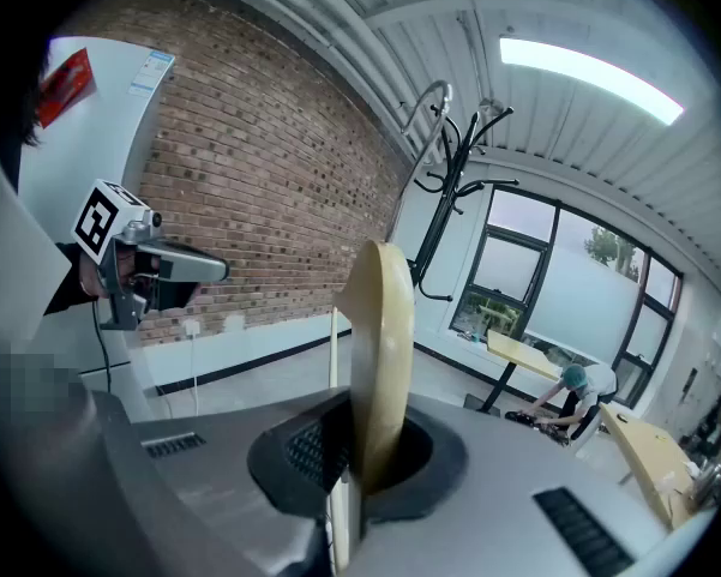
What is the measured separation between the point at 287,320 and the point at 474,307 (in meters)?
2.453

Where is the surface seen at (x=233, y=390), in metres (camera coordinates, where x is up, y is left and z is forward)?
(-0.707, 0.893, 1.019)

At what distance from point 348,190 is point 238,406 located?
6.355 ft

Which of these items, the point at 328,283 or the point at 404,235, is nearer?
the point at 328,283

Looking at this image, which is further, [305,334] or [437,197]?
[437,197]

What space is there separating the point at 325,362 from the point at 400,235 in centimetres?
195.9

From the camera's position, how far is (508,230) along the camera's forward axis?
193.6 cm

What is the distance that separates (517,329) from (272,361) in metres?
2.963

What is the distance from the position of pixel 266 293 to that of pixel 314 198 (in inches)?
32.97

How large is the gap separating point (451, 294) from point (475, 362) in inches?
38.47

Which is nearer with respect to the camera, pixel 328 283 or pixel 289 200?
pixel 289 200

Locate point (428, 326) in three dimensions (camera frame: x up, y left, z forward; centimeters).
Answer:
(-53.4, -94.8, 238.3)

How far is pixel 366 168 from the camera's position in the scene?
5.411 feet

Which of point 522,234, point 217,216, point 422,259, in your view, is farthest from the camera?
point 522,234

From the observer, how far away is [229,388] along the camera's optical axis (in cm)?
102.4

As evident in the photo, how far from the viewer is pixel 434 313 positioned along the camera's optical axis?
2.333 m

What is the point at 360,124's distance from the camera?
4.444 ft

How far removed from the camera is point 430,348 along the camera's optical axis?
2380 mm

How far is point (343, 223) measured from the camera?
1.711 m

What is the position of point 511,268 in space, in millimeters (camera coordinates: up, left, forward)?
(285, -2048, 2015)

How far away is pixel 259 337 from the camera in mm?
1350

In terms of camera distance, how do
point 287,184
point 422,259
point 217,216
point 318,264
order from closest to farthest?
point 422,259, point 217,216, point 287,184, point 318,264

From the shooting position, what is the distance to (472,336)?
2235 mm
